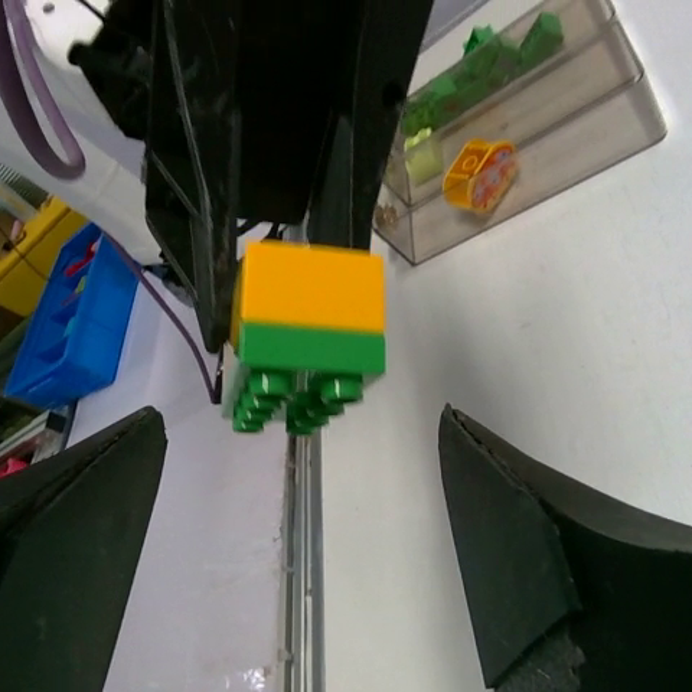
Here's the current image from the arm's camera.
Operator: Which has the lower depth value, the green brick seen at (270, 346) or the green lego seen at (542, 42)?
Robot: the green brick
